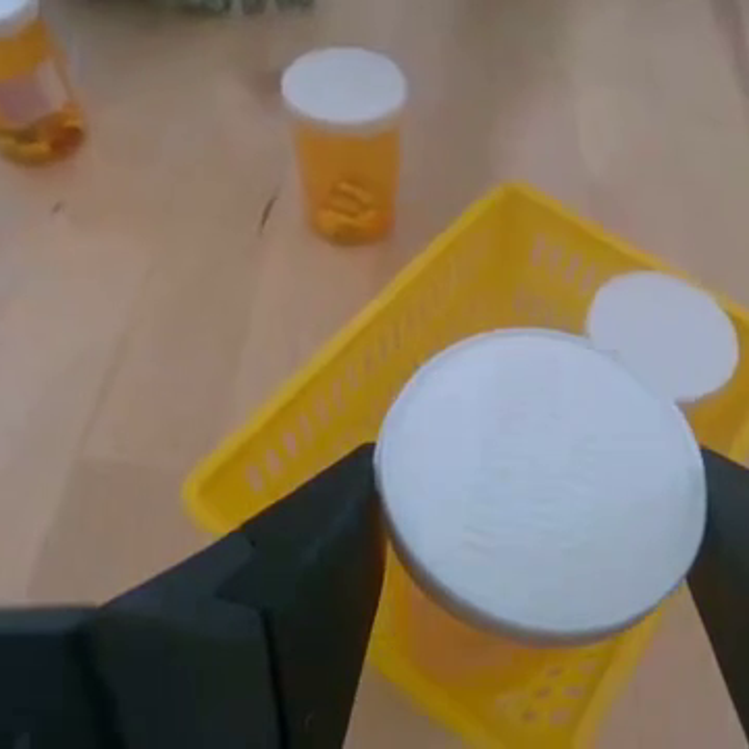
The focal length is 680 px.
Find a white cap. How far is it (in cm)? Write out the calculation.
Position in the image: (344, 84)
Edge pixels: (281, 89), (406, 89)
Size in the image = 406 - 281 = 125 px
Actual size: about 4.5 cm
Depth = focal length * actual size / size in the image = 680 * 4.5 / 125 = 24.5 cm
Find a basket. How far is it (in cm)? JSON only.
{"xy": [510, 271], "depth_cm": 25.8}
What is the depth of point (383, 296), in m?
0.209
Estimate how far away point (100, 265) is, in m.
0.270
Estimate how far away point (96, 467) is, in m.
0.227
